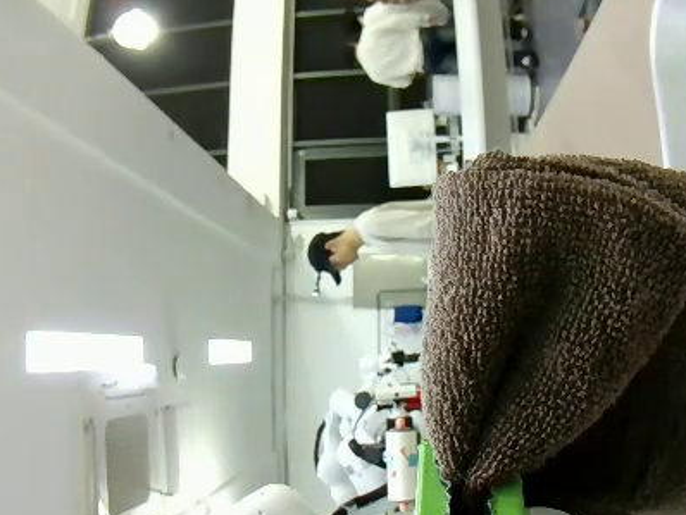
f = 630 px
What's the range from the camera to the brown towelling cloth @ <595, 328>?
A. 0.2 m
B. 0.1 m
Answer:
B.
between pixel <30, 250> and pixel <166, 269> which is further from camera
A. pixel <166, 269>
B. pixel <30, 250>
Answer:
A.
Please tell me the depth of pixel <23, 204> as seen from the camera.
A. 4.8 m
B. 2.3 m
Answer:
B.
Could you estimate how far pixel <311, 393> is from the camera?
A. 5.8 m
B. 12.5 m
C. 27.3 m
D. 59.3 m
Answer:
A.
I'd like the distance from the camera to pixel <11, 495>.
A. 3.8 m
B. 2.0 m
Answer:
B.
Compute the depth of pixel <168, 0> in camera coordinates.
A. 4.2 m
B. 6.0 m
C. 8.6 m
D. 12.4 m
Answer:
B.
